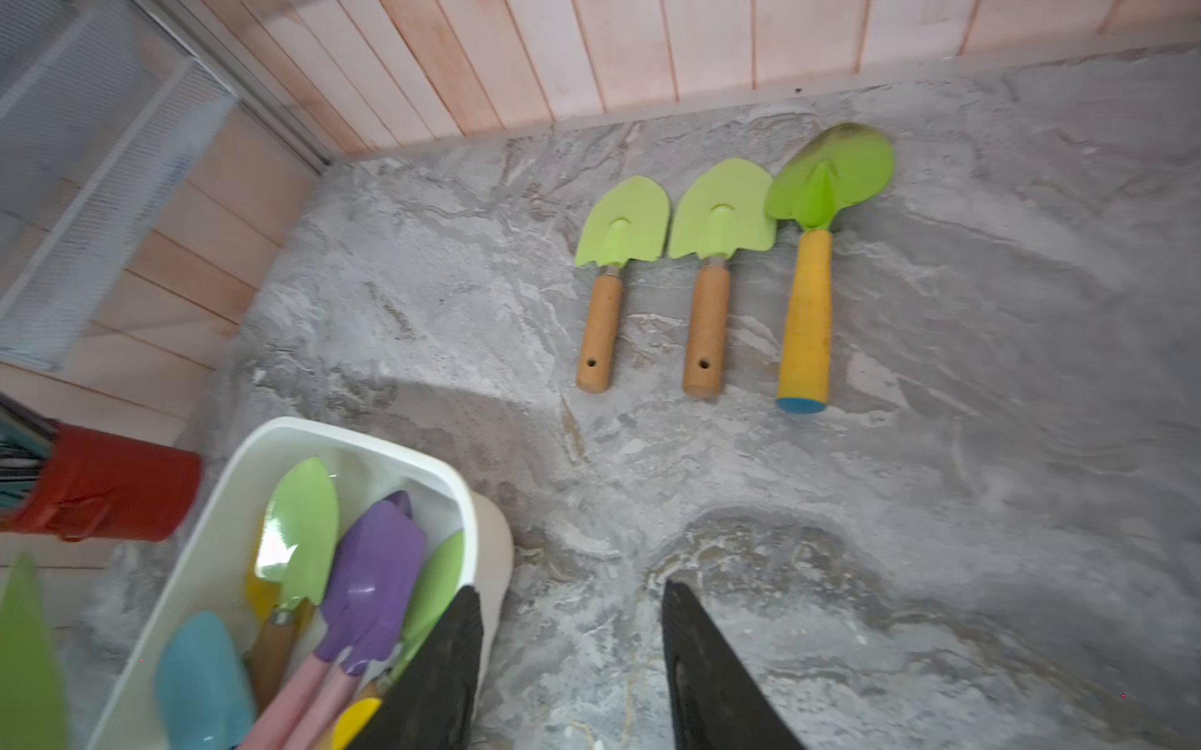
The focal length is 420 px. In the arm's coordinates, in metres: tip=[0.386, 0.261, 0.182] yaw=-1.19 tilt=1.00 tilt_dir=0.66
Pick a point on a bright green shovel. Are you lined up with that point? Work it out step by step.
Bright green shovel: pixel (840, 170)
Spot straight below the gripper: (700, 607)
Gap right in the image ≈ 0.120 m
Gap up in the image ≈ 0.224 m
Image right, in the arm's axes = (cos(yaw), sin(yaw)) = (cos(-1.19), sin(-1.19)) = (0.372, -0.928)
Image up, in the arm's axes = (-sin(yaw), cos(yaw)) = (0.928, 0.372)
Move = gap right × image right + gap up × image up = 0.120 × (0.372, -0.928) + 0.224 × (0.928, 0.372) = (0.253, -0.028) m
Goal = tip + move = (0.386, 0.261) + (0.253, -0.028) = (0.639, 0.233) m
Distance to move = √(0.253² + (-0.028)²) = 0.255 m
Lined up (within 0.02 m)? 0.255 ≥ 0.02, so no
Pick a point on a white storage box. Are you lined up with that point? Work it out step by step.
White storage box: pixel (219, 540)
Spot straight below the gripper: (700, 607)
Gap right in the image ≈ -0.333 m
Gap up in the image ≈ 0.038 m
Image right, in the arm's axes = (cos(yaw), sin(yaw)) = (cos(-1.19), sin(-1.19)) = (0.372, -0.928)
Image up, in the arm's axes = (-sin(yaw), cos(yaw)) = (0.928, 0.372)
Move = gap right × image right + gap up × image up = -0.333 × (0.372, -0.928) + 0.038 × (0.928, 0.372) = (-0.089, 0.323) m
Goal = tip + move = (0.386, 0.261) + (-0.089, 0.323) = (0.297, 0.584) m
Distance to move = √((-0.089)² + 0.323²) = 0.335 m
Lined up (within 0.02 m)? 0.335 ≥ 0.02, so no
